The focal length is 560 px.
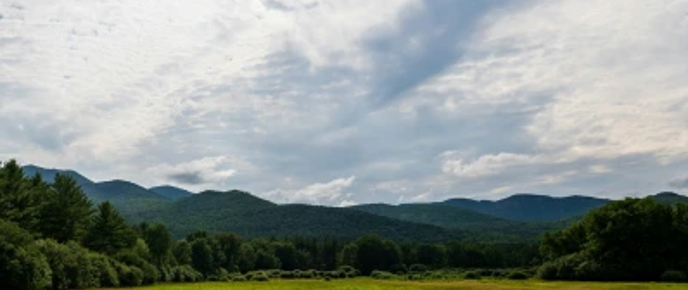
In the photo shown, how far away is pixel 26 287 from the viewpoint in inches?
2463

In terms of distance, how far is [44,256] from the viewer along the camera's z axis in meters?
67.7

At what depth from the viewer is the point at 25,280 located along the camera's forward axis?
6240 cm

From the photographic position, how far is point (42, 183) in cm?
9680

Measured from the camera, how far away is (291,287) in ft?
230

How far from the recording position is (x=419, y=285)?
224 feet

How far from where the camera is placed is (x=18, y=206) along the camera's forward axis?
87.0 m

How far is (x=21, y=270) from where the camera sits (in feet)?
204
